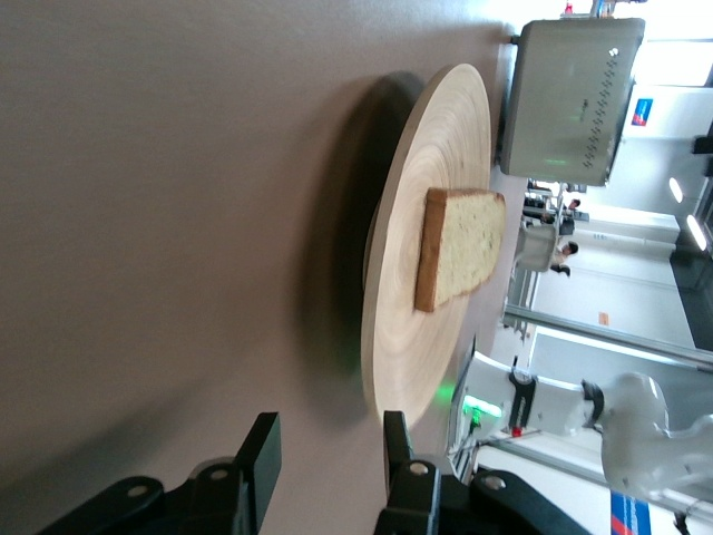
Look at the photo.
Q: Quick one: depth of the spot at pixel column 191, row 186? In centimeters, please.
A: around 15.9 cm
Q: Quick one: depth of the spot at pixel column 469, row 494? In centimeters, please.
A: around 11.1 cm
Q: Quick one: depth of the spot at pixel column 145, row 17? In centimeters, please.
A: around 12.9 cm
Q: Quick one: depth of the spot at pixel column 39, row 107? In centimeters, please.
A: around 10.9 cm
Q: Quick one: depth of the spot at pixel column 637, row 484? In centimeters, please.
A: around 75.6 cm
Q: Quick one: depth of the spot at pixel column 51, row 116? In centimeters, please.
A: around 11.2 cm
